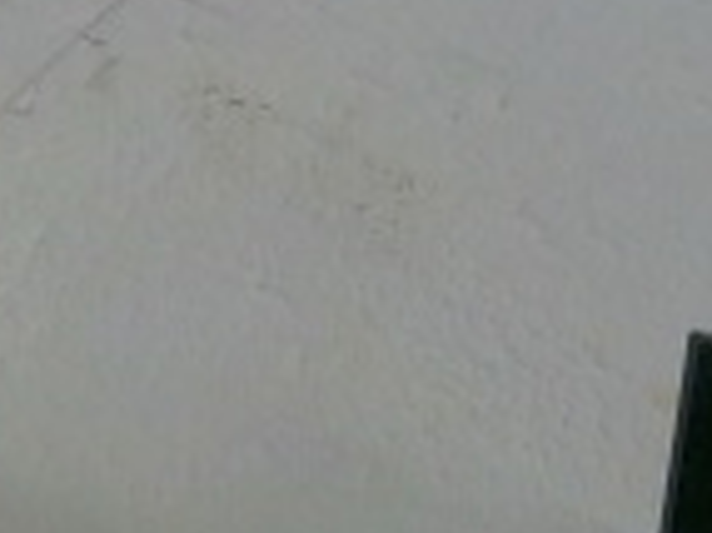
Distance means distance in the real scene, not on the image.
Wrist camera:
Measured point to point, pixel 231,281 and pixel 316,32 are 6.7 cm apart.
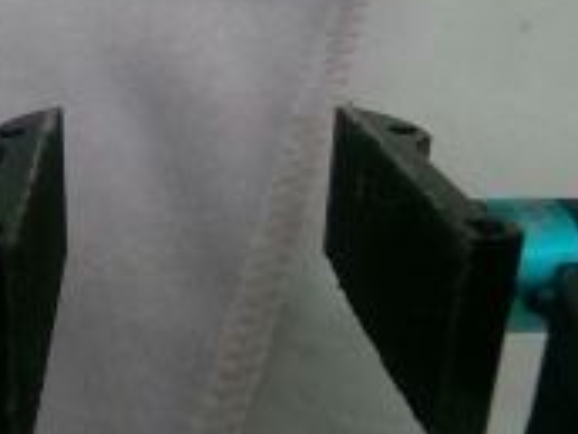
Measured point to point, pixel 357,55 and pixel 89,368 are 7.3 cm apart.
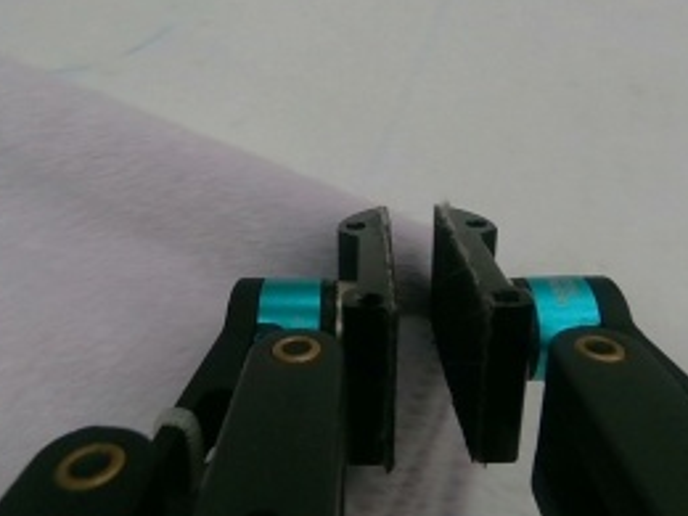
Measured point to point, pixel 514,453 and pixel 284,350 are 3.7 cm apart.
